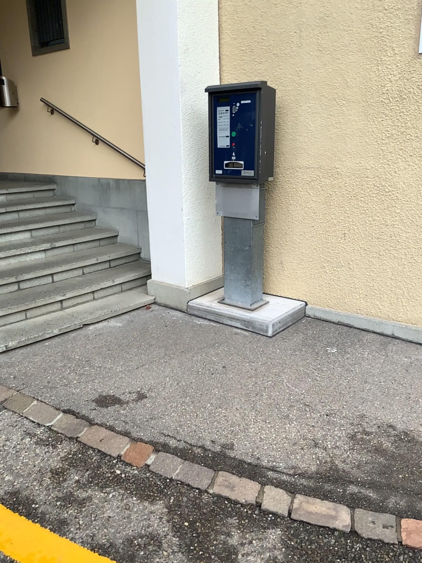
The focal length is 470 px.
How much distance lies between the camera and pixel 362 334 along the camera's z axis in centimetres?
352

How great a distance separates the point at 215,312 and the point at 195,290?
1.25 feet

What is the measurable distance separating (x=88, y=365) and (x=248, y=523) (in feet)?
5.14

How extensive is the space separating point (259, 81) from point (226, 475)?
283 cm

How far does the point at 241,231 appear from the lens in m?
3.62

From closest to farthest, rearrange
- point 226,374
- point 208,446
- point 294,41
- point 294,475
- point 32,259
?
1. point 294,475
2. point 208,446
3. point 226,374
4. point 294,41
5. point 32,259

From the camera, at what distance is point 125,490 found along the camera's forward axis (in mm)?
2033

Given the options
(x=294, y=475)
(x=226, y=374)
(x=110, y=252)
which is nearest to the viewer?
(x=294, y=475)

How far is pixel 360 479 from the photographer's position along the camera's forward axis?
81.1 inches

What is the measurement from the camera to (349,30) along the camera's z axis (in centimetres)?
319

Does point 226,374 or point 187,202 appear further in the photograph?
point 187,202

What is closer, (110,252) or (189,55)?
(189,55)

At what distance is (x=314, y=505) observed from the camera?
1.93m

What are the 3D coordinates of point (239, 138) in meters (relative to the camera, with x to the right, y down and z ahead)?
(0.21, -0.99, 3.40)

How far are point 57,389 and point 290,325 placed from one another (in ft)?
5.86

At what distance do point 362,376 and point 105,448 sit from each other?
5.28ft

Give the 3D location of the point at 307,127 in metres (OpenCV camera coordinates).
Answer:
(0.74, -1.11, 3.52)

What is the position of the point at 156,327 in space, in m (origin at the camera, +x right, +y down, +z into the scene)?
(-0.42, 0.40, 3.61)

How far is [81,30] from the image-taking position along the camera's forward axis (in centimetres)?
462

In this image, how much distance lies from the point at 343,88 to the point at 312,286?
4.94 feet

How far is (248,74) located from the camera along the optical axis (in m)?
3.71

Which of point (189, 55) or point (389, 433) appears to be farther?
point (189, 55)

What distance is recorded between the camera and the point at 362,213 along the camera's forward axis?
3.41m
